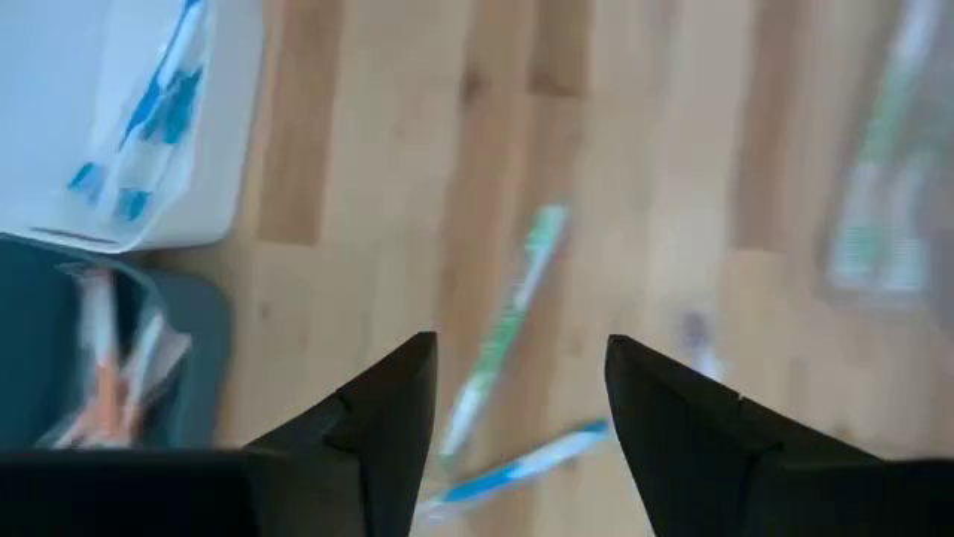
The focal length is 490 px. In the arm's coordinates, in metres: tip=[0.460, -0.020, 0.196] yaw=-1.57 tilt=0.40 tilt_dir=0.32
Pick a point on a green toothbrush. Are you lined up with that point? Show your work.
Green toothbrush: at (507, 322)
Where the gripper would land: (536, 308)
Error right in the picture: about -0.018 m
Error up in the picture: about -0.010 m
Picture right, in the arm's axes = (cos(yaw), sin(yaw)) = (cos(-1.57), sin(-1.57)) = (0.001, -1.000)
Picture up, in the arm's axes = (-sin(yaw), cos(yaw)) = (1.000, 0.001)
Move = error right * picture right + error up * picture up = -0.018 * (0.001, -1.000) + (-0.010) * (1.000, 0.001) = (-0.010, 0.018) m
Goal = tip + move = (0.460, -0.020) + (-0.010, 0.018) = (0.450, -0.002) m
Distance to move = sqrt((-0.010)^2 + 0.018^2) = 0.021 m
Lined up (within 0.02 m)? 0.021 >= 0.02, so no
